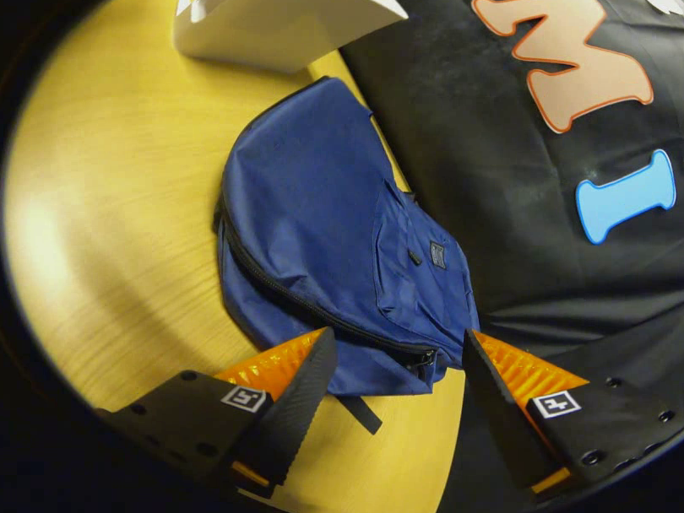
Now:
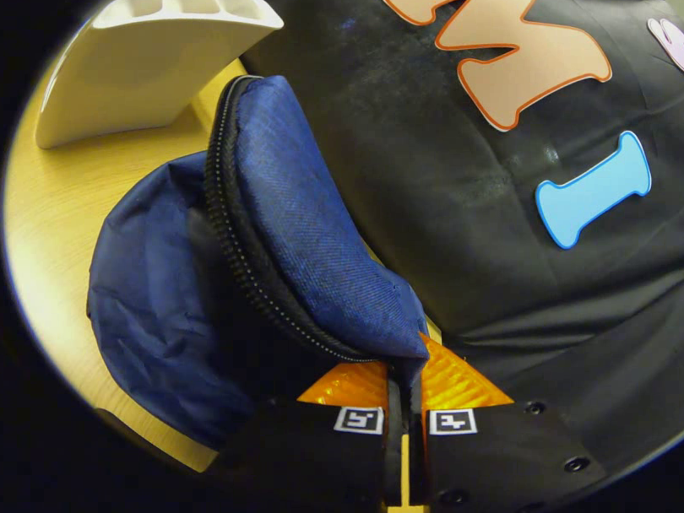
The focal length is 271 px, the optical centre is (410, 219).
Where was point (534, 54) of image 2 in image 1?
[590, 73]
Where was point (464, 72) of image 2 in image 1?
[533, 80]
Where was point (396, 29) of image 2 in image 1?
[481, 35]
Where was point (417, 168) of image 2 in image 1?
[482, 152]
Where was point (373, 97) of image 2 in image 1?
[455, 88]
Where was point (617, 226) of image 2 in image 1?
[641, 233]
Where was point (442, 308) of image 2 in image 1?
[478, 280]
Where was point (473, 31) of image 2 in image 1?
[544, 47]
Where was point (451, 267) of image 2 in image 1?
[494, 243]
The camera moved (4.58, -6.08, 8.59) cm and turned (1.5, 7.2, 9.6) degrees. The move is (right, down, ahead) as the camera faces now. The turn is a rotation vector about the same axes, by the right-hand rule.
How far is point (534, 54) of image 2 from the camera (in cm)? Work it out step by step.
Match in image 1: (590, 73)
Lens distortion: too large to triangulate
Depth by eye ~ 35.8 cm
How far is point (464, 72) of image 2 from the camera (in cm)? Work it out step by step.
Match in image 1: (533, 80)
Lens distortion: too large to triangulate
Depth by eye ~ 40.4 cm
